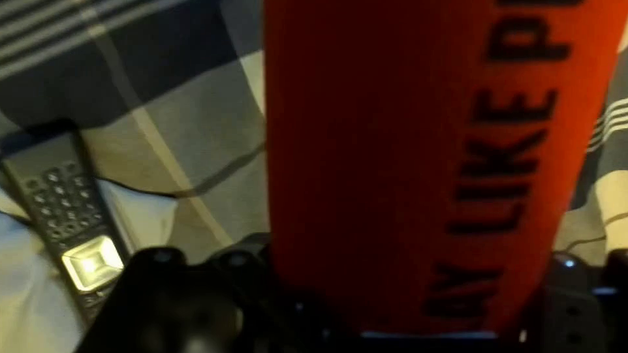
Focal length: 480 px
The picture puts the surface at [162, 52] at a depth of 310 millimetres.
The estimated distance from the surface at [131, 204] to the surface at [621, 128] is 484 millimetres.
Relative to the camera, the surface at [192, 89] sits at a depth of 330 millimetres.
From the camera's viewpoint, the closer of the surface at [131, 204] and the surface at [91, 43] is the surface at [91, 43].
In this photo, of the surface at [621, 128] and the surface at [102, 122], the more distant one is the surface at [621, 128].
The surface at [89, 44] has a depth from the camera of 294 millimetres.
